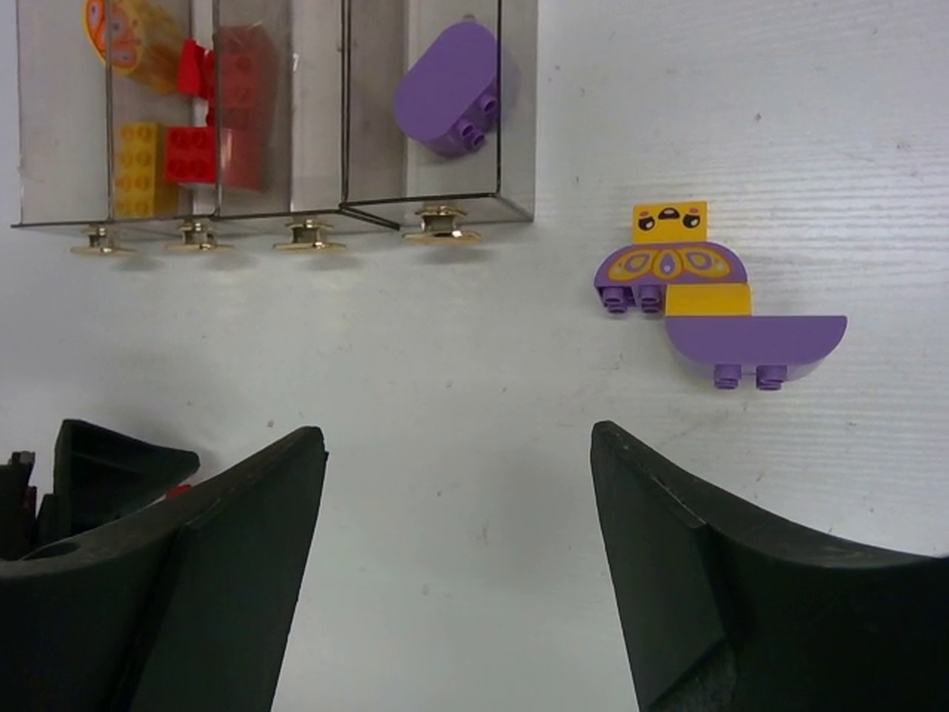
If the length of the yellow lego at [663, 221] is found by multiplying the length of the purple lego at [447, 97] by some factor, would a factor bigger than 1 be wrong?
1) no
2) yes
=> 2)
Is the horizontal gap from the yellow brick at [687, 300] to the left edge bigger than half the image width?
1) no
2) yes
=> 2)
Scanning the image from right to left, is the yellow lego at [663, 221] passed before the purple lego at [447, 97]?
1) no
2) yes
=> 2)
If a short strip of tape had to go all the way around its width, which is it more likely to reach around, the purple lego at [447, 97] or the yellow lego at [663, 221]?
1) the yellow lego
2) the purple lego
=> 1)
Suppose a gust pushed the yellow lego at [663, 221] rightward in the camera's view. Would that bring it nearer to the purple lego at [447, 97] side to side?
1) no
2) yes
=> 1)
